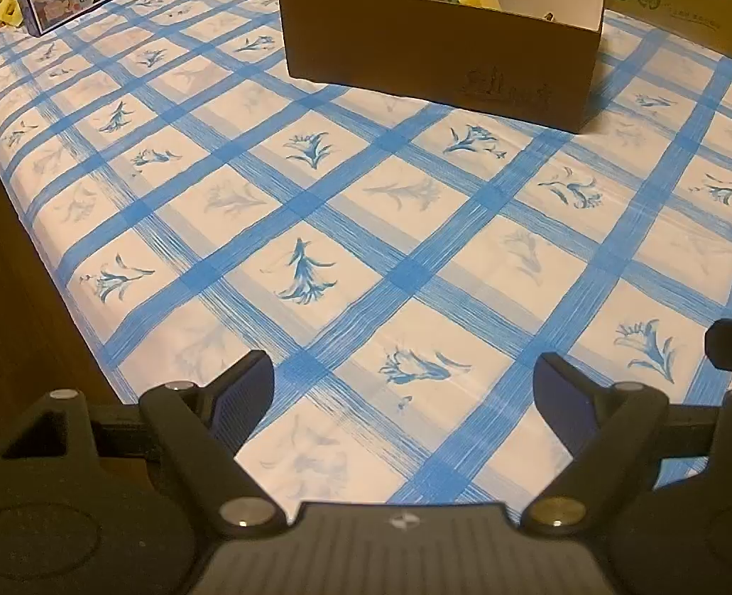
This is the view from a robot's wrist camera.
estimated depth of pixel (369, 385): 34 cm
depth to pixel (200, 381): 35 cm
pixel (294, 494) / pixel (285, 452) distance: 3 cm
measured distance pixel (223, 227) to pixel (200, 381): 15 cm
